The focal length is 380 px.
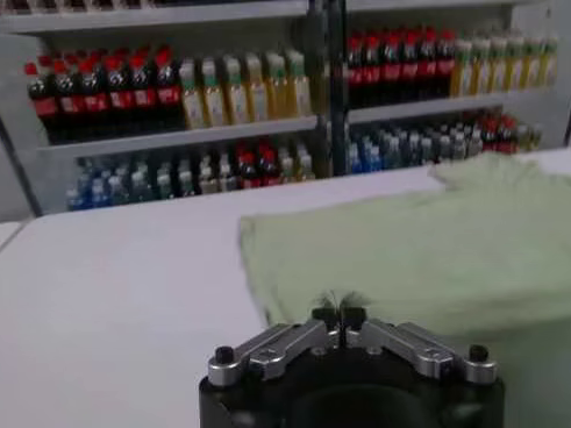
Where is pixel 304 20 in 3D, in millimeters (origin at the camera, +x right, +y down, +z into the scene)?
(64, -641, 1276)

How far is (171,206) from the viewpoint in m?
0.641

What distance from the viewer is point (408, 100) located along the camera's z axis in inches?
54.92

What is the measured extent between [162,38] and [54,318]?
1280 mm

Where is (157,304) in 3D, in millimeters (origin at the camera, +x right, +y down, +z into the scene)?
(-140, 99, 433)

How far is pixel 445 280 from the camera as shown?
0.412 m

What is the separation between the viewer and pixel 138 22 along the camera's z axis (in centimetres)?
114.0

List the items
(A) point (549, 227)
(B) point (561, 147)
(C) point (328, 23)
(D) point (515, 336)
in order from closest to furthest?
(D) point (515, 336), (A) point (549, 227), (C) point (328, 23), (B) point (561, 147)

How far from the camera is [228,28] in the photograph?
146.7cm

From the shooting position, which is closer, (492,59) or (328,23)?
(328,23)

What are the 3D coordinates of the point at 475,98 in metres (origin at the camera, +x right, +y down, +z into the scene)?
(0.717, -0.438, 1.399)

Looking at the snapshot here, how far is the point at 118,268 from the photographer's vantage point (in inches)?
19.72

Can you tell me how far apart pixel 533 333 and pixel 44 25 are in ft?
4.409

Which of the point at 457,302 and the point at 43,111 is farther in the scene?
the point at 43,111

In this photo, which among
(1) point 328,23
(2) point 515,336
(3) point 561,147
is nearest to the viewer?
(2) point 515,336

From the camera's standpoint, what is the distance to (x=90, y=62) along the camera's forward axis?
1.241 metres

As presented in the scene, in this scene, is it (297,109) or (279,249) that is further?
(297,109)

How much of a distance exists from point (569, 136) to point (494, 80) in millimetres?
366

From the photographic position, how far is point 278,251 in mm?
499

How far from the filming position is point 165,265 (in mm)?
494

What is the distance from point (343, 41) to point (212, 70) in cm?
42.5

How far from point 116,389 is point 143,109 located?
1088 millimetres

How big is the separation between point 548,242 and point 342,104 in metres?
0.900
